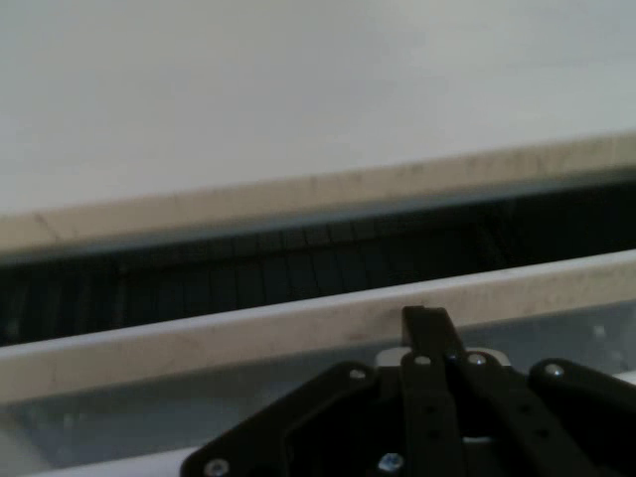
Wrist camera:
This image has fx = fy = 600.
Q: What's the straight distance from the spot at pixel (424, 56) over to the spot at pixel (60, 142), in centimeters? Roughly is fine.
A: 17 centimeters
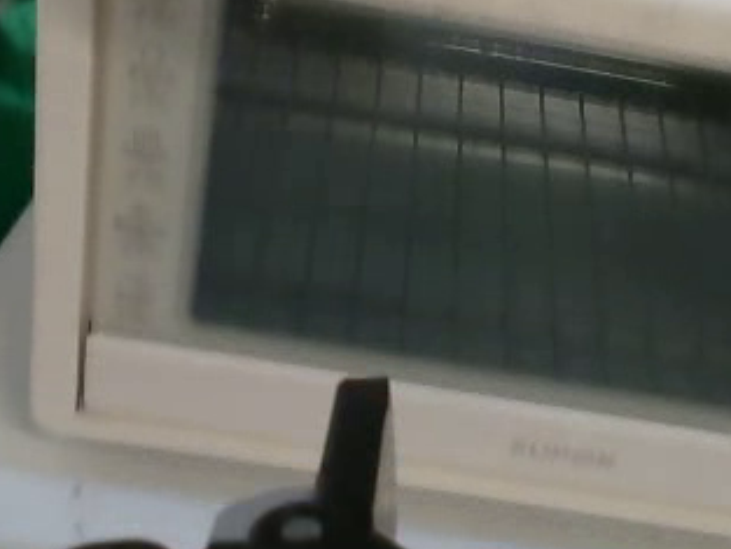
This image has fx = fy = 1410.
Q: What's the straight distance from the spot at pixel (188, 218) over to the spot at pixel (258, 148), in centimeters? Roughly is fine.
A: 4 centimeters
